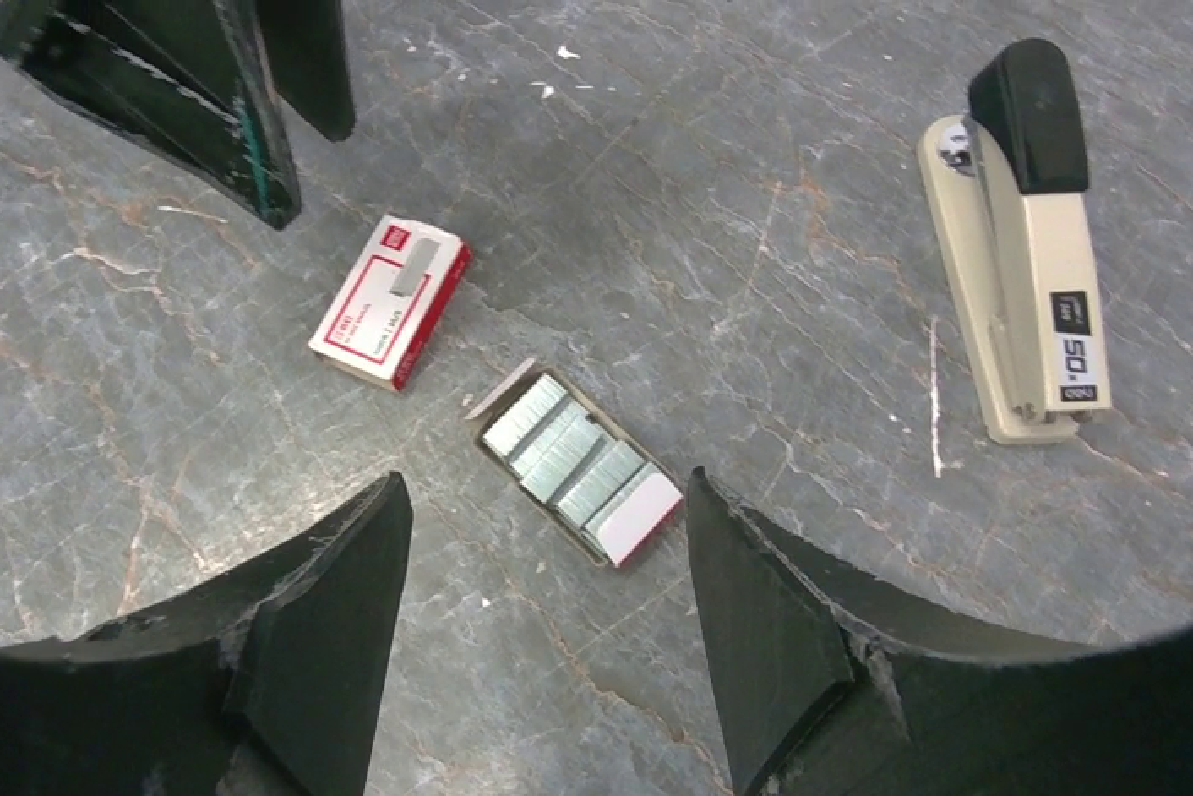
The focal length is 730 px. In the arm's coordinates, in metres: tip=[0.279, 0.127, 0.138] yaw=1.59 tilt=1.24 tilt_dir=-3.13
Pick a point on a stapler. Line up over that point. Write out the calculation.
Stapler: pixel (1002, 152)
Spot straight below the gripper: (547, 573)
Gap right in the picture: about 0.173 m
Gap up in the picture: about 0.151 m
Picture right, in the arm's axes = (cos(yaw), sin(yaw)) = (cos(1.59), sin(1.59)) = (-0.019, 1.000)
Picture up, in the arm's axes = (-sin(yaw), cos(yaw)) = (-1.000, -0.019)
Move = gap right * picture right + gap up * picture up = 0.173 * (-0.019, 1.000) + 0.151 * (-1.000, -0.019) = (-0.154, 0.170) m
Target = tip + move = (0.279, 0.127) + (-0.154, 0.170) = (0.125, 0.297) m
Length of the move = sqrt((-0.154)^2 + 0.170^2) = 0.229 m
Lined up before the move (within 0.02 m)? 0.229 >= 0.02, so no
